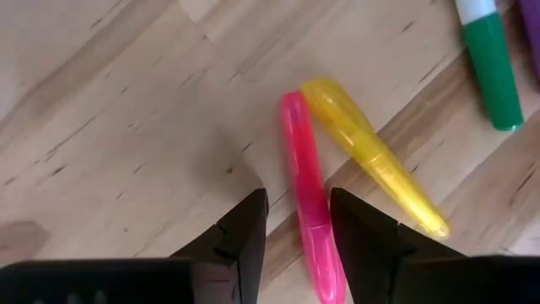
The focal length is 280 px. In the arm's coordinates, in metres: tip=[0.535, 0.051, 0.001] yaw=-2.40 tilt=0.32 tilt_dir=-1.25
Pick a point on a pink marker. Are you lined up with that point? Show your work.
Pink marker: at (305, 182)
Where the gripper would land: (300, 198)
Error right in the image ≈ 0.000 m
Error up in the image ≈ 0.006 m
Image right, in the arm's axes = (cos(yaw), sin(yaw)) = (cos(-2.40), sin(-2.40)) = (-0.737, -0.675)
Image up, in the arm's axes = (-sin(yaw), cos(yaw)) = (0.675, -0.737)
Move = error right × image right + error up × image up = 0.000 × (-0.737, -0.675) + 0.006 × (0.675, -0.737) = (0.004, -0.004) m
Target = tip + move = (0.535, 0.051) + (0.004, -0.004) = (0.539, 0.047) m
Distance to move = √(0.004² + (-0.004)²) = 0.006 m
Lined up (within 0.02 m)? 0.006 < 0.02, so yes
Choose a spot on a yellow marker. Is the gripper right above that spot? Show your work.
Yellow marker: at (370, 165)
Where the gripper would land: (300, 198)
Error right in the image ≈ 0.027 m
Error up in the image ≈ 0.013 m
Image right, in the arm's axes = (cos(yaw), sin(yaw)) = (cos(-2.40), sin(-2.40)) = (-0.737, -0.675)
Image up, in the arm's axes = (-sin(yaw), cos(yaw)) = (0.675, -0.737)
Move = error right × image right + error up × image up = 0.027 × (-0.737, -0.675) + 0.013 × (0.675, -0.737) = (-0.011, -0.028) m
Target = tip + move = (0.535, 0.051) + (-0.011, -0.028) = (0.524, 0.023) m
Distance to move = √((-0.011)² + (-0.028)²) = 0.030 m
Lined up (within 0.02 m)? 0.030 ≥ 0.02, so no
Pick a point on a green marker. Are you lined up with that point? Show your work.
Green marker: at (488, 72)
Where the gripper would land: (300, 198)
Error right in the image ≈ 0.076 m
Error up in the image ≈ 0.050 m
Image right, in the arm's axes = (cos(yaw), sin(yaw)) = (cos(-2.40), sin(-2.40)) = (-0.737, -0.675)
Image up, in the arm's axes = (-sin(yaw), cos(yaw)) = (0.675, -0.737)
Move = error right × image right + error up × image up = 0.076 × (-0.737, -0.675) + 0.050 × (0.675, -0.737) = (-0.022, -0.088) m
Target = tip + move = (0.535, 0.051) + (-0.022, -0.088) = (0.513, -0.037) m
Distance to move = √((-0.022)² + (-0.088)²) = 0.091 m
Lined up (within 0.02 m)? 0.091 ≥ 0.02, so no
